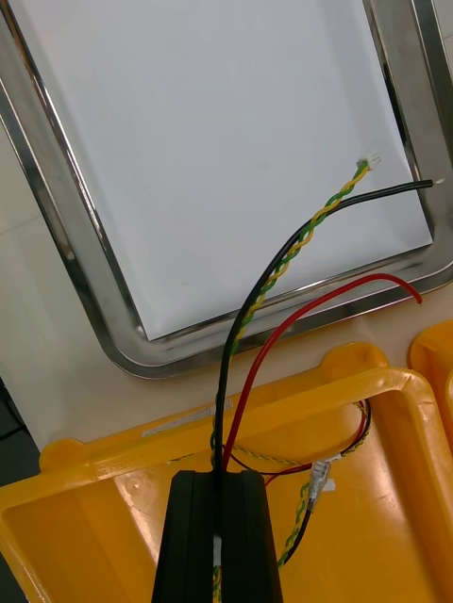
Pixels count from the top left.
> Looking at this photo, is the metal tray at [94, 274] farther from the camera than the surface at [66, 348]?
no
